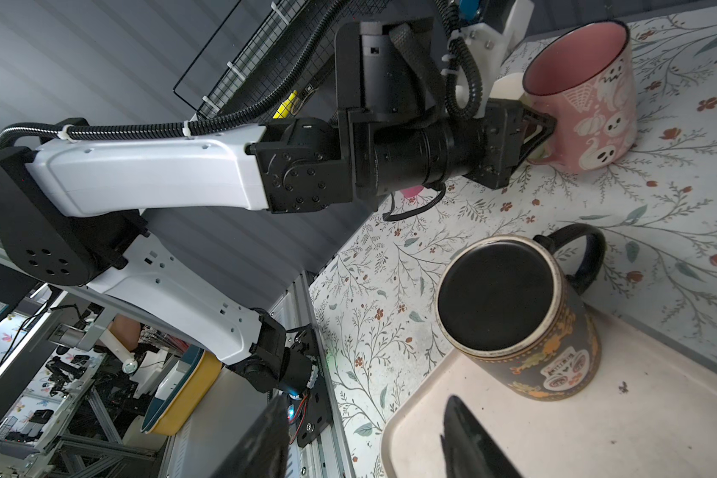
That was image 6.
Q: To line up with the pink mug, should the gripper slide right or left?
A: right
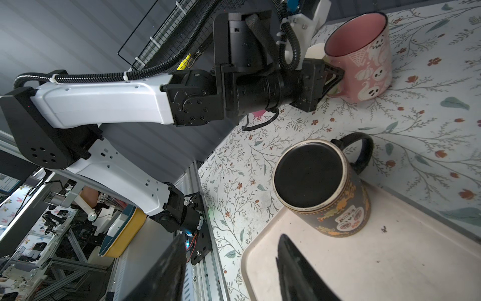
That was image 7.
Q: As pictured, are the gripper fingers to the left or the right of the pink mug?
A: left
